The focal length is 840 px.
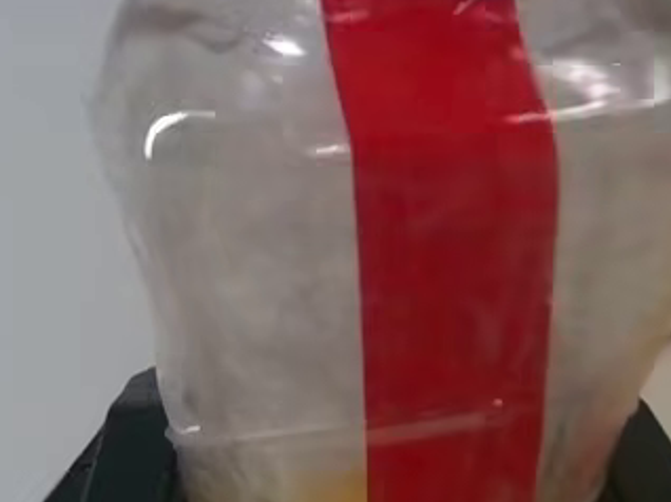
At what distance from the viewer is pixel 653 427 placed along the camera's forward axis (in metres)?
0.071

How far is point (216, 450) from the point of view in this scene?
6.5cm

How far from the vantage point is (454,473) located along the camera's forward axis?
0.062 meters

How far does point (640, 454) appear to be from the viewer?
0.223 ft

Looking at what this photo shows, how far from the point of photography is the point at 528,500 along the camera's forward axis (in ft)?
0.211
